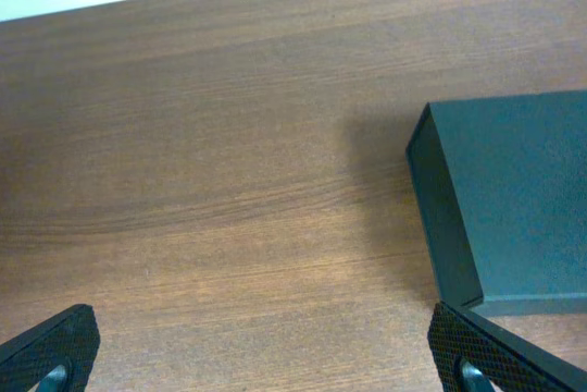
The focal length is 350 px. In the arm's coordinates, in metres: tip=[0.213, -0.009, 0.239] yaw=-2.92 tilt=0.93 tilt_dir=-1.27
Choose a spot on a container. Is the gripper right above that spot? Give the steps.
Container: pixel (526, 196)
Going straight down, the gripper lands at: (291, 359)
Offset right in the picture ≈ 0.190 m
Offset up in the picture ≈ 0.113 m
Picture right, in the arm's axes = (cos(yaw), sin(yaw)) = (cos(-2.92), sin(-2.92)) = (-0.976, -0.220)
Picture up, in the arm's axes = (-sin(yaw), cos(yaw)) = (0.220, -0.976)
Move = offset right · picture right + offset up · picture up = 0.190 · (-0.976, -0.220) + 0.113 · (0.220, -0.976) = (-0.161, -0.152) m
Target = tip + move = (0.213, -0.009) + (-0.161, -0.152) = (0.052, -0.161) m
Distance to move = √((-0.161)² + (-0.152)²) = 0.221 m
Lined up (within 0.02 m)? 0.221 ≥ 0.02, so no
